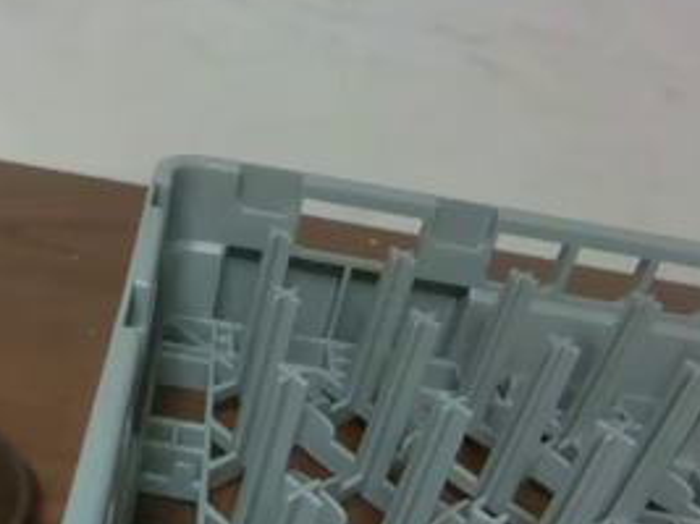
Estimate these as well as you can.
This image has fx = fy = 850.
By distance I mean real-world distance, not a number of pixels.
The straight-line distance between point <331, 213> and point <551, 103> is 22.5 centimeters.
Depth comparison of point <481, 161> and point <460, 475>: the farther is point <481, 161>.
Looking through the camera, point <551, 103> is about 57.7 centimeters away.
